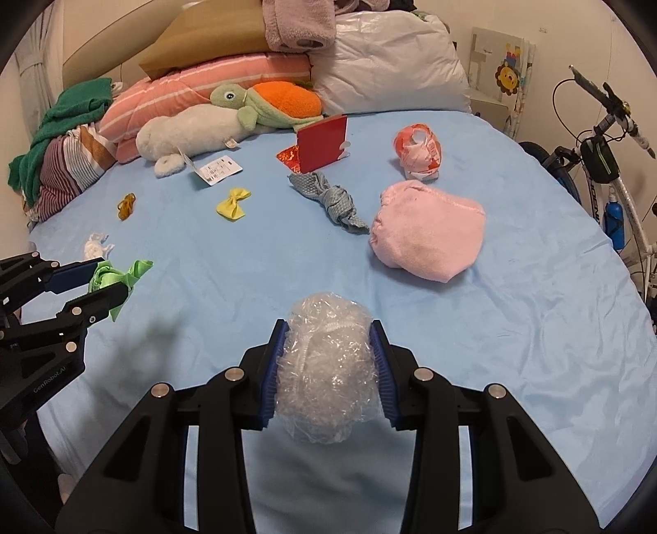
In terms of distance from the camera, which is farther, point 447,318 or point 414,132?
point 414,132

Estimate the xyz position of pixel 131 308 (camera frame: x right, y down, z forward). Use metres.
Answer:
(-0.239, 0.053, 0.236)

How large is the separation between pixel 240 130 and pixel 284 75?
0.184 m

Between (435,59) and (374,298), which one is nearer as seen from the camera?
(374,298)

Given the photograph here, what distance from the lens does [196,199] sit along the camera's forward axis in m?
0.356

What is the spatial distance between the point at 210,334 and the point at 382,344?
0.184 metres

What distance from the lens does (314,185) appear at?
325 millimetres

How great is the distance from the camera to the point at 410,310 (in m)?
0.228

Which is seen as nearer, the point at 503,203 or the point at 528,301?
the point at 528,301

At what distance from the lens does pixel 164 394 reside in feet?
0.197

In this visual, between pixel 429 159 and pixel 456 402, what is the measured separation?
348mm

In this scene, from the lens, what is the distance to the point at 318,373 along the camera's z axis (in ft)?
0.322

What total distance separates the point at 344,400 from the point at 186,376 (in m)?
0.173

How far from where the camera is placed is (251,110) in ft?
1.454

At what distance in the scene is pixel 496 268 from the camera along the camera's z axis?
0.250m

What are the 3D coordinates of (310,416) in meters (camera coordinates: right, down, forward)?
(-0.007, 0.063, 0.091)

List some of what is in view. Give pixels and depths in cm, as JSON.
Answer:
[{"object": "green bag", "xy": [142, 267], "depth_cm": 15.2}]

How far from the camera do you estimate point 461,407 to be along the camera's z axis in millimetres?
63
